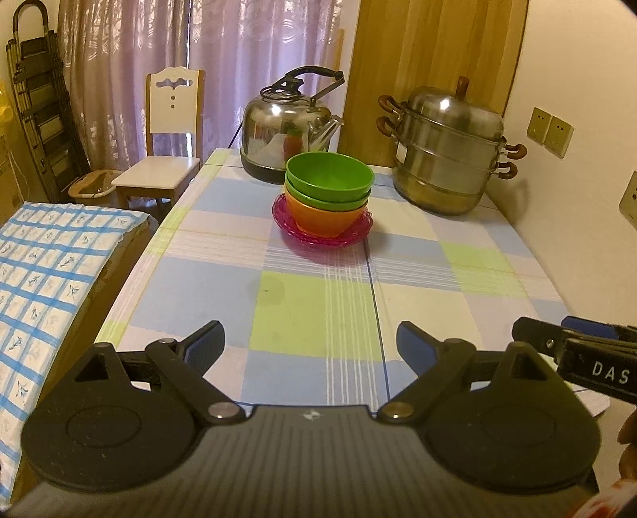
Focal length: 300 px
Measured from the camera, the farther of the spot at pixel (185, 191) and the spot at pixel (188, 37) is the spot at pixel (188, 37).
The spot at pixel (204, 192) is farther from the camera than the spot at pixel (466, 135) by 95 millimetres.
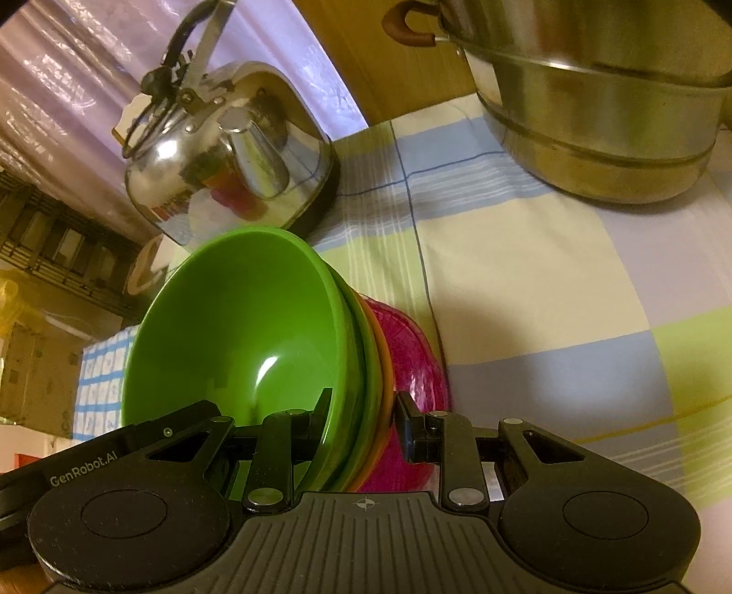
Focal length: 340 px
Measured from the camera, the farther of the spot at pixel (529, 486) and the spot at pixel (374, 355) is the spot at pixel (374, 355).
The spot at pixel (343, 29) is farther from the camera than the spot at pixel (582, 326) by 72 millimetres.
